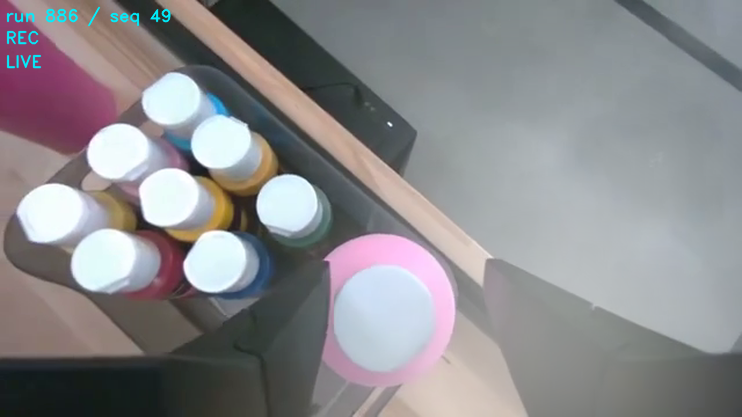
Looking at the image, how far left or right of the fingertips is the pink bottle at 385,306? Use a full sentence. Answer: The lateral move that lines the hand up with the pink bottle at 385,306 is 0.009 metres to the left.
